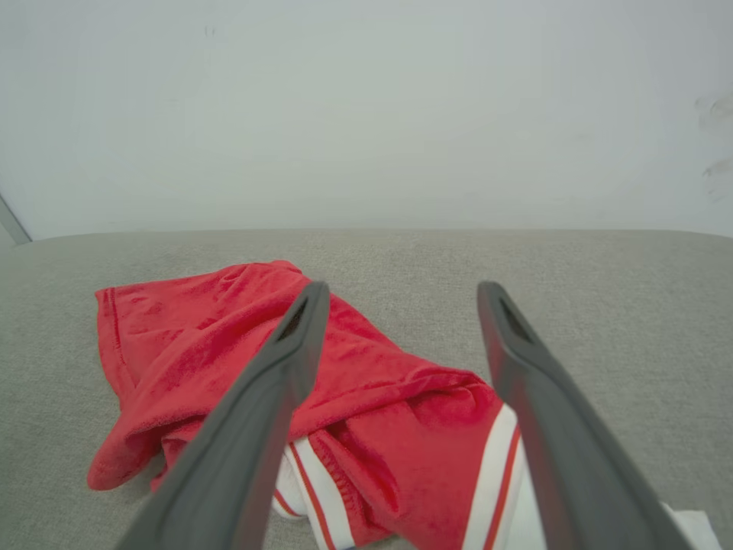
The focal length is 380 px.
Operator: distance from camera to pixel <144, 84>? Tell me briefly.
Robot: I'd say 64.3 cm.
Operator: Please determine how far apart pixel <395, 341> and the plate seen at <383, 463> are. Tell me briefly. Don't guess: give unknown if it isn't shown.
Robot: unknown
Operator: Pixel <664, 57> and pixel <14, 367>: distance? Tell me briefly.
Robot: I get 81.5 cm.
